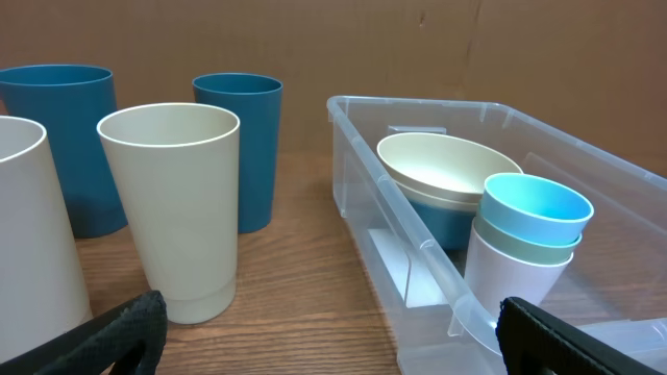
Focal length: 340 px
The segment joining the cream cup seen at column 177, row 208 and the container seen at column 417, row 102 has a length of 362 mm.
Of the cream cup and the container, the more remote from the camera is the container.
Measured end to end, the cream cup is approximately 179 mm.
